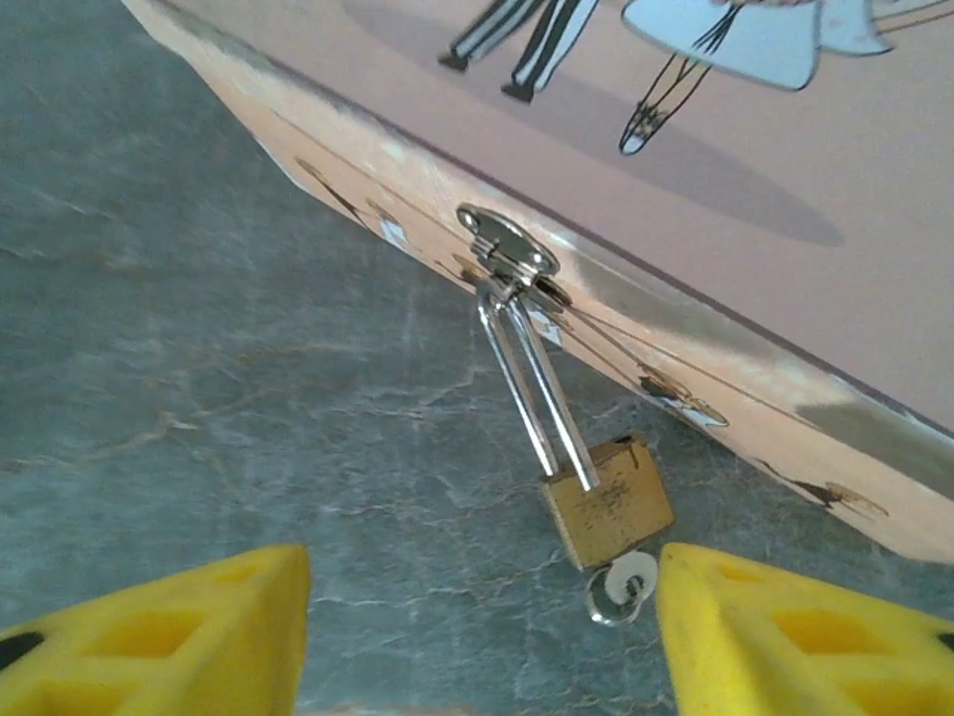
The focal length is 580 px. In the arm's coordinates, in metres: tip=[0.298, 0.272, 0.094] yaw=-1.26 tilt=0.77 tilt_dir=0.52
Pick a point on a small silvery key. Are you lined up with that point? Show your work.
Small silvery key: pixel (619, 579)
Going straight down, the gripper lands at: (537, 554)
Error right in the image: about 0.022 m
Error up in the image: about -0.007 m
Image right, in the arm's axes = (cos(yaw), sin(yaw)) = (cos(-1.26), sin(-1.26)) = (0.306, -0.952)
Image up, in the arm's axes = (-sin(yaw), cos(yaw)) = (0.952, 0.306)
Move = error right * image right + error up * image up = 0.022 * (0.306, -0.952) + (-0.007) * (0.952, 0.306) = (0.000, -0.023) m
Target = tip + move = (0.298, 0.272) + (0.000, -0.023) = (0.298, 0.249) m
Distance to move = sqrt(0.000^2 + (-0.023)^2) = 0.023 m
Lined up (within 0.02 m)? 0.023 >= 0.02, so no
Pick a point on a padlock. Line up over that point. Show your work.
Padlock: pixel (608, 503)
Going straight down, the gripper lands at: (537, 554)
Error right in the image: about 0.020 m
Error up in the image: about 0.014 m
Image right, in the arm's axes = (cos(yaw), sin(yaw)) = (cos(-1.26), sin(-1.26)) = (0.306, -0.952)
Image up, in the arm's axes = (-sin(yaw), cos(yaw)) = (0.952, 0.306)
Move = error right * image right + error up * image up = 0.020 * (0.306, -0.952) + 0.014 * (0.952, 0.306) = (0.019, -0.015) m
Target = tip + move = (0.298, 0.272) + (0.019, -0.015) = (0.317, 0.257) m
Distance to move = sqrt(0.019^2 + (-0.015)^2) = 0.024 m
Lined up before moving (within 0.02 m)? 0.024 >= 0.02, so no
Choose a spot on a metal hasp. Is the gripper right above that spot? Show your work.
Metal hasp: pixel (509, 246)
Going straight down, the gripper lands at: (537, 554)
Error right in the image: about 0.004 m
Error up in the image: about 0.059 m
Image right, in the arm's axes = (cos(yaw), sin(yaw)) = (cos(-1.26), sin(-1.26)) = (0.306, -0.952)
Image up, in the arm's axes = (-sin(yaw), cos(yaw)) = (0.952, 0.306)
Move = error right * image right + error up * image up = 0.004 * (0.306, -0.952) + 0.059 * (0.952, 0.306) = (0.057, 0.014) m
Target = tip + move = (0.298, 0.272) + (0.057, 0.014) = (0.355, 0.286) m
Distance to move = sqrt(0.057^2 + 0.014^2) = 0.059 m
Lined up (within 0.02 m)? 0.059 >= 0.02, so no
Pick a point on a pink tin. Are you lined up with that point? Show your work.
Pink tin: pixel (775, 193)
Going straight down, the gripper lands at: (537, 554)
Error right in the image: about 0.049 m
Error up in the image: about 0.058 m
Image right, in the arm's axes = (cos(yaw), sin(yaw)) = (cos(-1.26), sin(-1.26)) = (0.306, -0.952)
Image up, in the arm's axes = (-sin(yaw), cos(yaw)) = (0.952, 0.306)
Move = error right * image right + error up * image up = 0.049 * (0.306, -0.952) + 0.058 * (0.952, 0.306) = (0.070, -0.029) m
Target = tip + move = (0.298, 0.272) + (0.070, -0.029) = (0.368, 0.243) m
Distance to move = sqrt(0.070^2 + (-0.029)^2) = 0.076 m
Lined up (within 0.02 m)? 0.076 >= 0.02, so no
